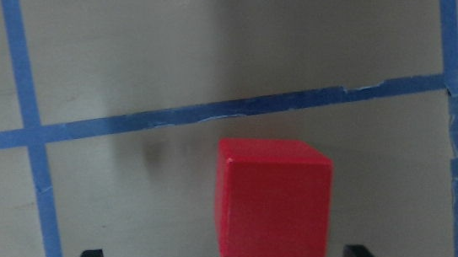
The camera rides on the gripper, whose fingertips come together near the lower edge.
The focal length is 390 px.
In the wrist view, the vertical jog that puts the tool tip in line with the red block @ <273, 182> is 26 mm up.
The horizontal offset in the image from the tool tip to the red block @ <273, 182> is 24 mm right.
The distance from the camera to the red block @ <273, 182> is 173 mm.
